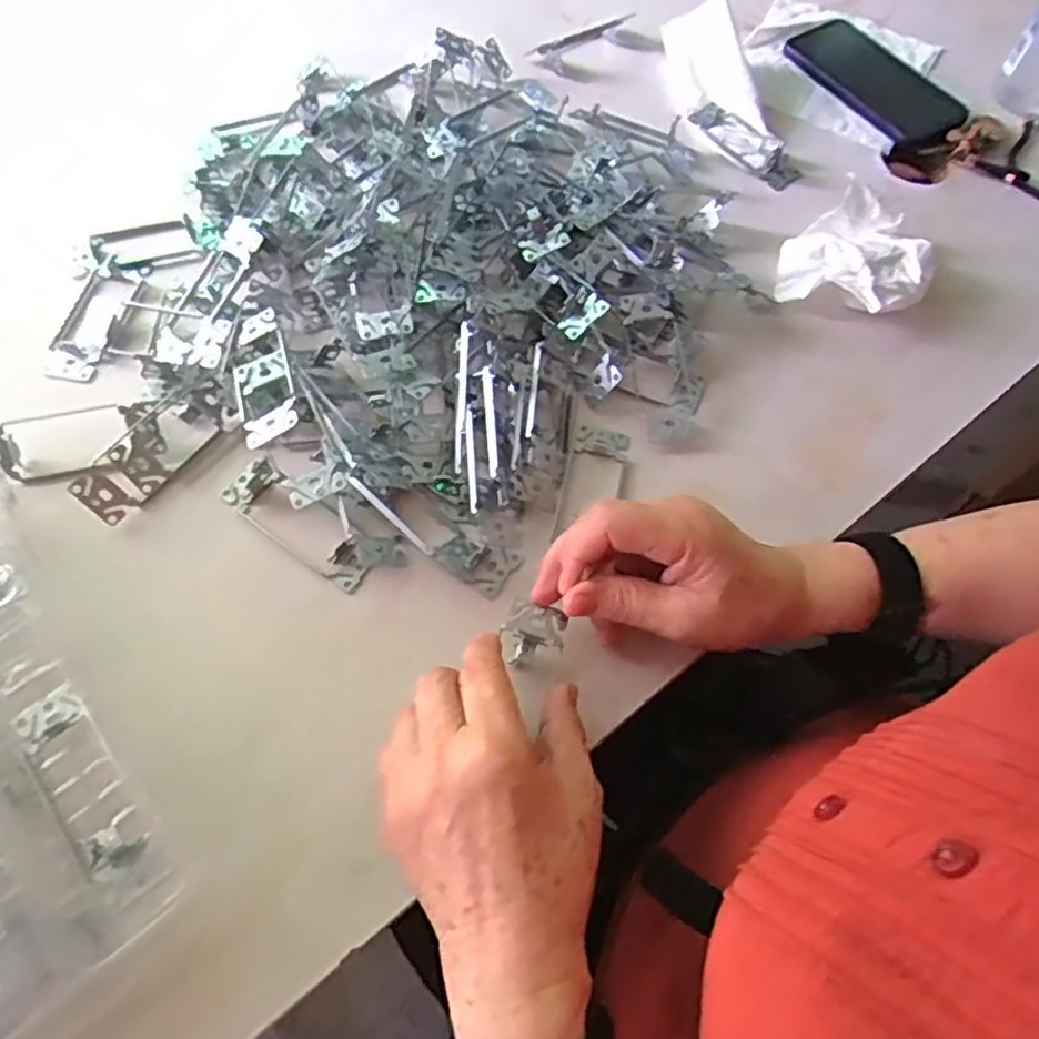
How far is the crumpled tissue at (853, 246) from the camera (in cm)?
55.6
